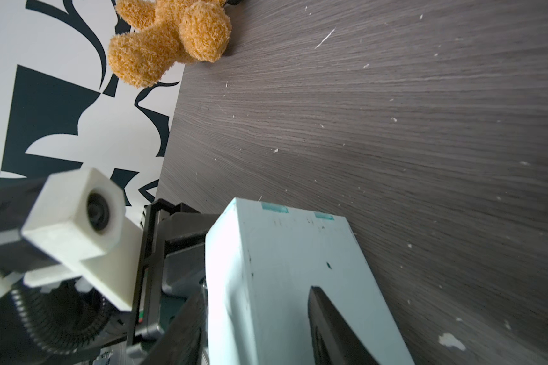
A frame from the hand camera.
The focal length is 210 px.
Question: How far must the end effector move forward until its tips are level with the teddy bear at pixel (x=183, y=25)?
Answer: Roughly 311 millimetres ahead of the tips.

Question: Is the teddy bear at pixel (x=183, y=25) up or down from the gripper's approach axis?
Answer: It's up in the gripper's frame.

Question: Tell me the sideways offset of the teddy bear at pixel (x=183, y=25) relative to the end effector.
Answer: I'd say 104 millimetres to the left.

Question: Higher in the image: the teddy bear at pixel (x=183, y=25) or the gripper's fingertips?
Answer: The teddy bear at pixel (x=183, y=25) is higher in the image.

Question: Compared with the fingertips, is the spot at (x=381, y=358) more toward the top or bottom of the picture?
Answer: The spot at (x=381, y=358) is nearer the bottom of the picture than the fingertips.

